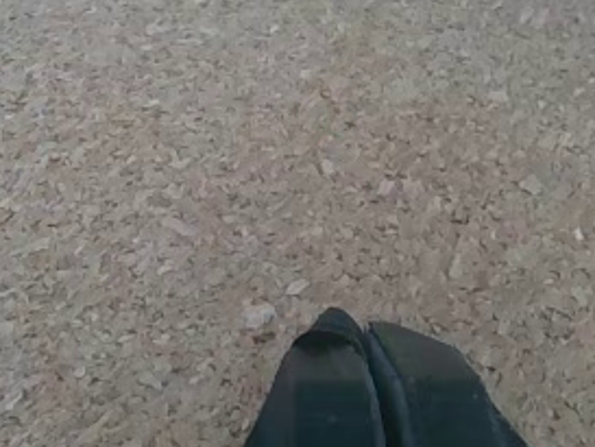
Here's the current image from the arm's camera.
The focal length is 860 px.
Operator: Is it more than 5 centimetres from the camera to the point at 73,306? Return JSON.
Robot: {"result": true}
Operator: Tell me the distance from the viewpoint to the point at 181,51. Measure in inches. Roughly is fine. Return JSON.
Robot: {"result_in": 6}
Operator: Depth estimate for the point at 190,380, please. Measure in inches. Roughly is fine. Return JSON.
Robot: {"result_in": 4}
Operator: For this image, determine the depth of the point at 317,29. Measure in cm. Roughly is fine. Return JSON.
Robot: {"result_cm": 16}
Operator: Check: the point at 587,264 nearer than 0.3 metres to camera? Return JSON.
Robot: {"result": true}
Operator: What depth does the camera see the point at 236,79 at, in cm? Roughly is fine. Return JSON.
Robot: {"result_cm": 15}
